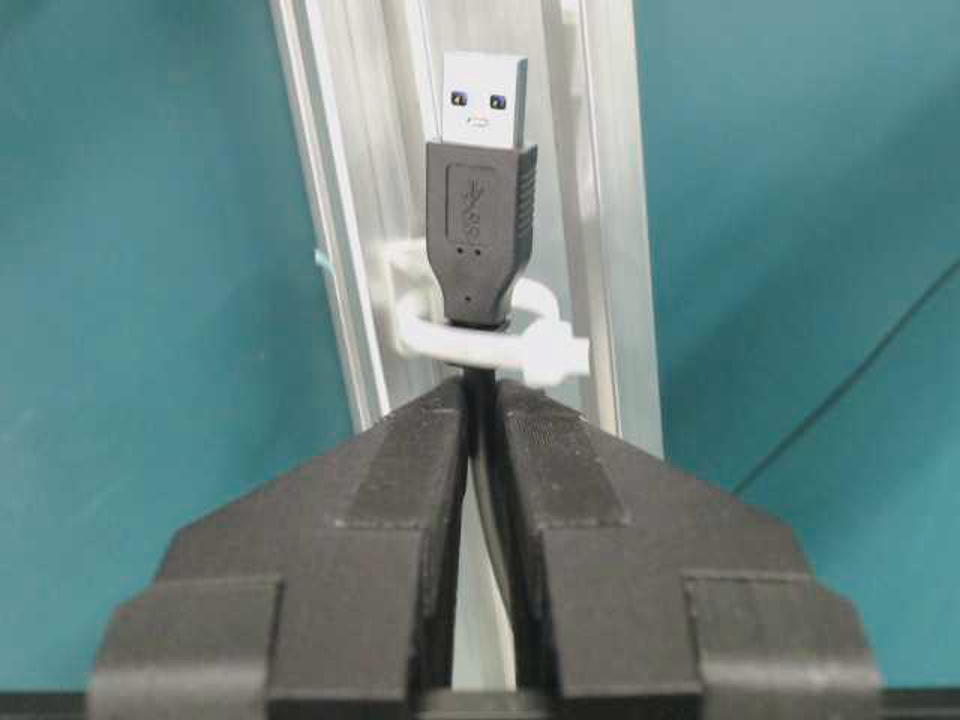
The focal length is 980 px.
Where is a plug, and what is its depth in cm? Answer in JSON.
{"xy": [482, 168], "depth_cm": 14.3}
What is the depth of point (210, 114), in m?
0.18
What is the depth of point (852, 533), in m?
0.28
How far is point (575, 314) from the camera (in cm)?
18.7
